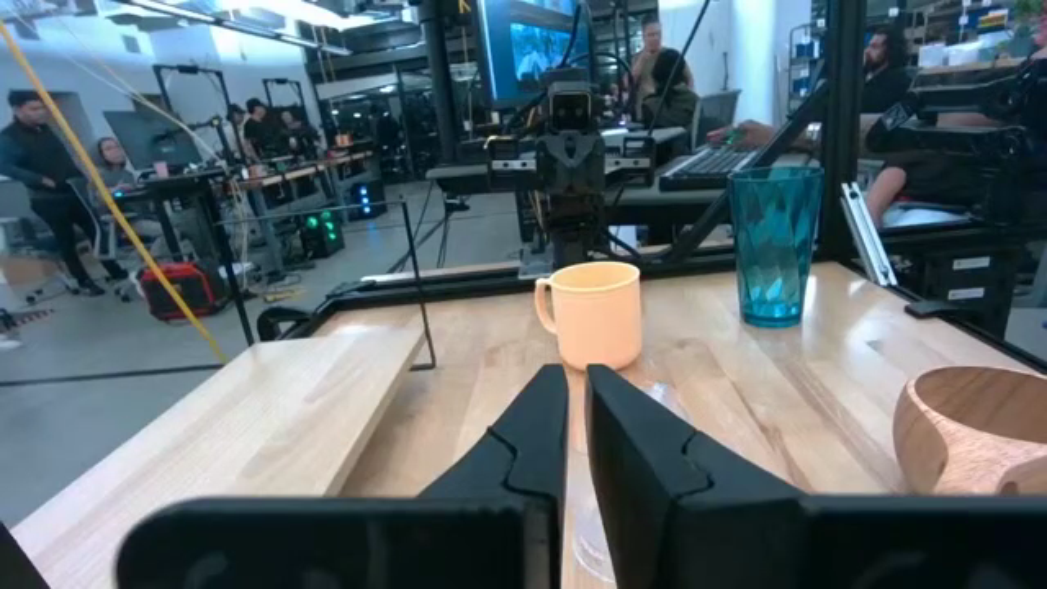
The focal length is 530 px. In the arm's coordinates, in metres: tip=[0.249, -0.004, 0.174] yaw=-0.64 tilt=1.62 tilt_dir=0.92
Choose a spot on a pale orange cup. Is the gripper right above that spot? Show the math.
Pale orange cup: at (594, 321)
Going straight down, the gripper lands: below the picture
Offset right in the picture ≈ 0.035 m
Offset up in the picture ≈ 0.354 m
Picture right, in the arm's axes = (cos(yaw), sin(yaw)) = (cos(-0.64), sin(-0.64)) = (0.802, -0.597)
Picture up, in the arm's axes = (-sin(yaw), cos(yaw)) = (0.597, 0.802)
Move = offset right * picture right + offset up * picture up = 0.035 * (0.802, -0.597) + 0.354 * (0.597, 0.802) = (0.239, 0.263) m
Target = tip + move = (0.249, -0.004) + (0.239, 0.263) = (0.488, 0.259) m
Length of the move = sqrt(0.239^2 + 0.263^2) = 0.355 m
Lined up (within 0.02 m)? 0.355 >= 0.02, so no
